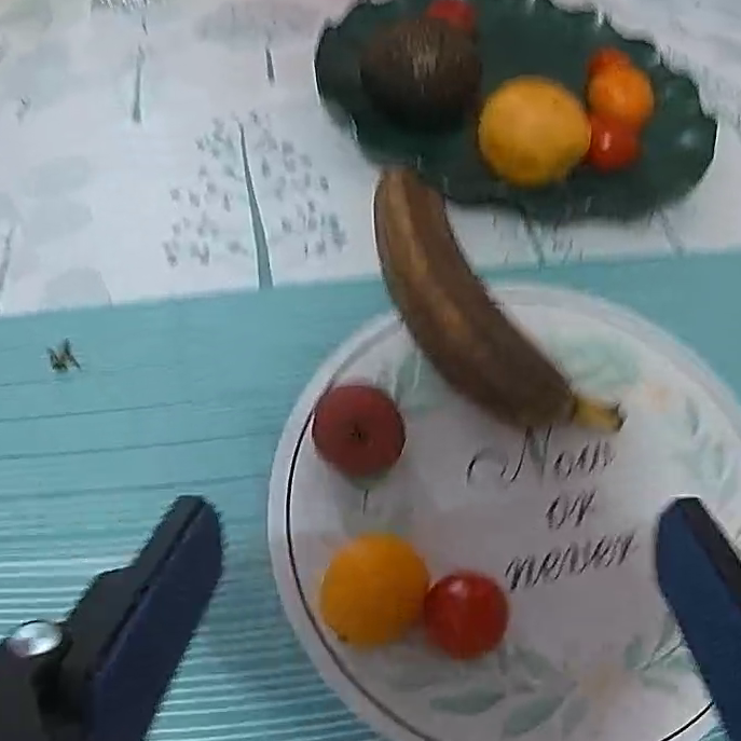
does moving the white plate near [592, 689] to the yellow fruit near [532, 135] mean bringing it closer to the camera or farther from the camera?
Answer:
farther
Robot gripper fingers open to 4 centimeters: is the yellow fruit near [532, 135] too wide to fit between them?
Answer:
yes
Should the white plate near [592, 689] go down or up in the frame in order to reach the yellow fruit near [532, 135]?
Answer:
up
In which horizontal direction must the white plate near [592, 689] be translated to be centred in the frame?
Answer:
left
